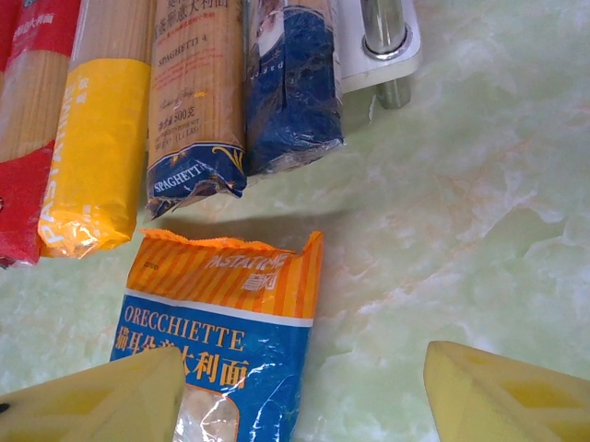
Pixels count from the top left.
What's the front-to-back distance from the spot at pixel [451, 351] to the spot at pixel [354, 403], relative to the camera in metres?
0.158 meters.

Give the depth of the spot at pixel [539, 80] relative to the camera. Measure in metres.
0.253 meters.

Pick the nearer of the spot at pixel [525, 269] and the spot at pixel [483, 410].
The spot at pixel [483, 410].

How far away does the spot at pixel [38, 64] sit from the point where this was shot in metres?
0.305 meters.

